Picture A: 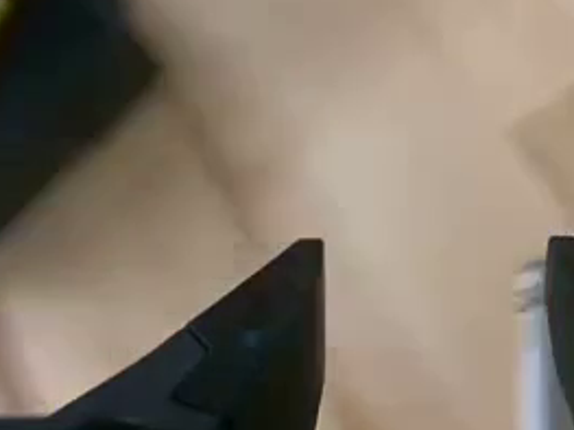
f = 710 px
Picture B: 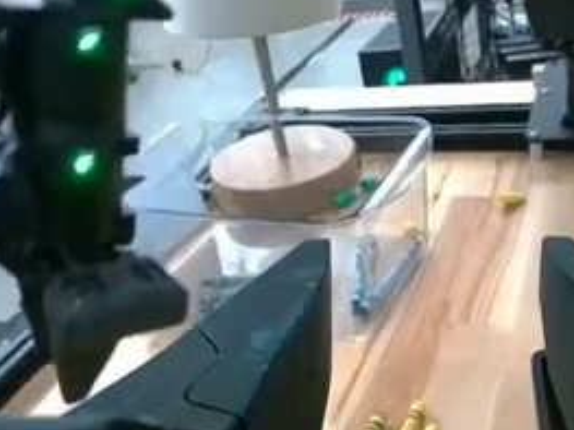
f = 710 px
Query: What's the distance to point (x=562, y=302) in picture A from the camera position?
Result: about 9.5 centimeters
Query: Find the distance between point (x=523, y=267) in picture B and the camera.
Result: about 51.0 centimeters
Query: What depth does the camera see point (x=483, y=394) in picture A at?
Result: about 20.9 centimeters
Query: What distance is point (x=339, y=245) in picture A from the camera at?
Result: about 23.0 centimeters
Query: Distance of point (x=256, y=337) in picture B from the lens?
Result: about 7.4 centimeters
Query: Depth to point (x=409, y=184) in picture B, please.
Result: about 47.7 centimeters
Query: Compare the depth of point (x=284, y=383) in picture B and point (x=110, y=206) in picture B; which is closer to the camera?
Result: point (x=284, y=383) in picture B
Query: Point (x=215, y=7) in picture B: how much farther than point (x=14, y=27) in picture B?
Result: about 24.7 centimeters
